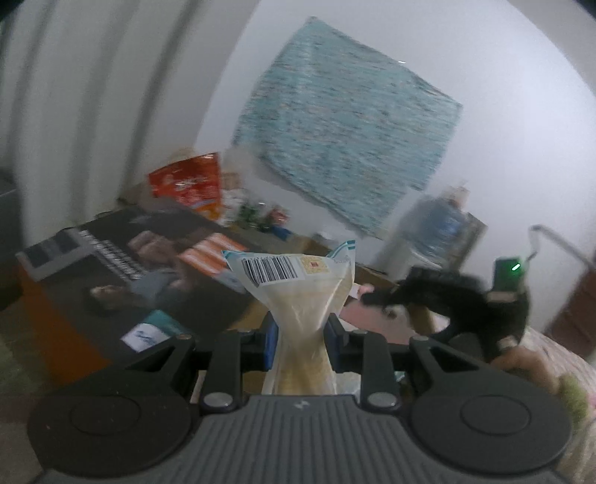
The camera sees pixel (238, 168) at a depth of 1.88 m.
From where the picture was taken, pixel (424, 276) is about 0.22 m away.
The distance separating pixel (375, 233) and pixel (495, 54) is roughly 1.77 m.
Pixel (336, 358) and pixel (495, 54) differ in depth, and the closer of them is pixel (336, 358).
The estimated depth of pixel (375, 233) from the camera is 2.00 m.
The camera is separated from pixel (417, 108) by 1.59 m.
